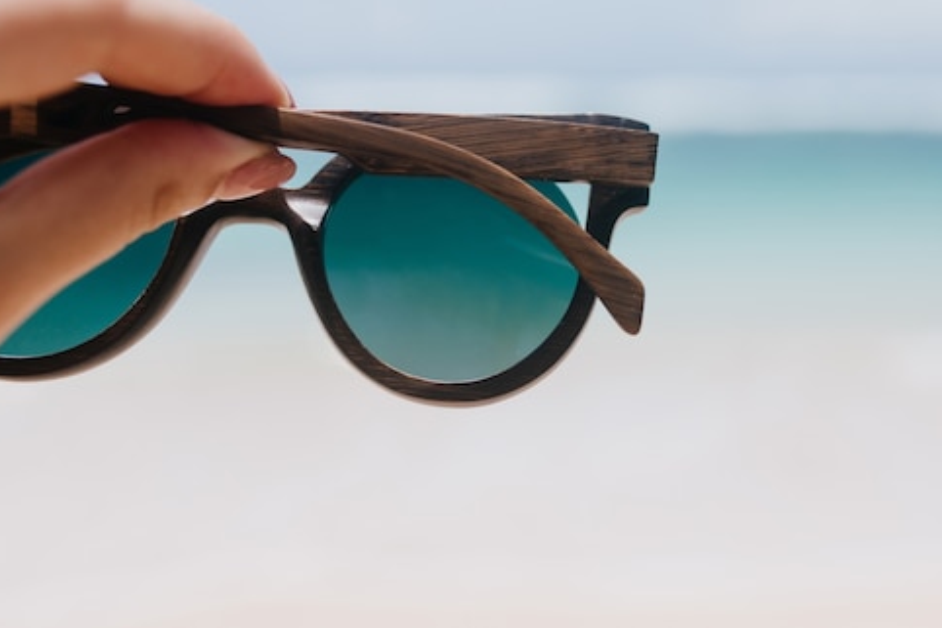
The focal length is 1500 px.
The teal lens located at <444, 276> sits 30.6 cm from the camera.
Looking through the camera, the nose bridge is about 30.1 cm away.
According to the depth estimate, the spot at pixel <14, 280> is 20.5 cm from the camera.
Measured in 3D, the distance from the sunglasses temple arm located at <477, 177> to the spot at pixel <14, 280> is 7.2 cm.
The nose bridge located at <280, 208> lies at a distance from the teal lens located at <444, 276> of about 3.6 cm.
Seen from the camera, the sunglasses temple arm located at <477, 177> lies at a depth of 24.1 cm.
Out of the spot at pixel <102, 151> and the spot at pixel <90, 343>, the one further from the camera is the spot at pixel <90, 343>.
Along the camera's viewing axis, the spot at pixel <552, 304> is 29.9 cm out.
